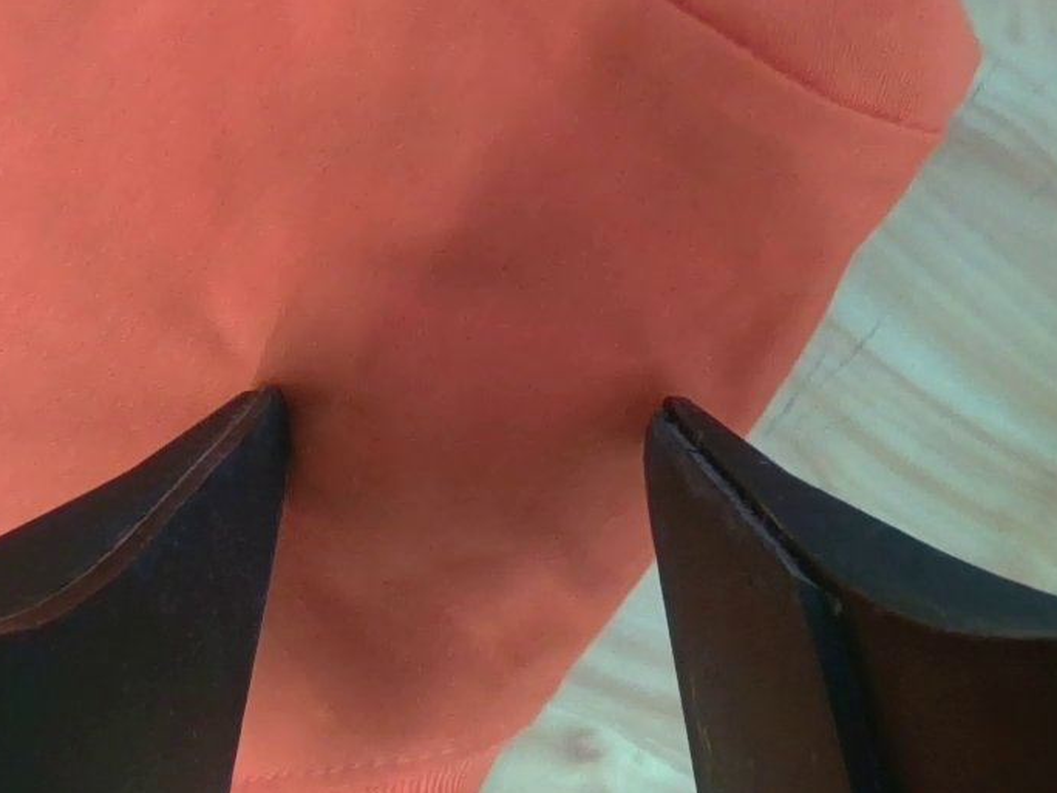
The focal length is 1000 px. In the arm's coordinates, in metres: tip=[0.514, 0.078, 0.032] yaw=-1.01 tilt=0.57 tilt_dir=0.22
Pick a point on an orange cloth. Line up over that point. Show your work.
Orange cloth: pixel (98, 82)
Going straight down, the gripper lands at: (452, 394)
Error right in the image ≈ -0.046 m
Error up in the image ≈ 0.050 m
Image right, in the arm's axes = (cos(yaw), sin(yaw)) = (cos(-1.01), sin(-1.01)) = (0.532, -0.847)
Image up, in the arm's axes = (-sin(yaw), cos(yaw)) = (0.847, 0.532)
Move = error right * image right + error up * image up = -0.046 * (0.532, -0.847) + 0.050 * (0.847, 0.532) = (0.018, 0.066) m
Target = tip + move = (0.514, 0.078) + (0.018, 0.066) = (0.532, 0.144) m
Length of the move = sqrt(0.018^2 + 0.066^2) = 0.068 m
Already lined up (within 0.02 m)? 0.068 >= 0.02, so no
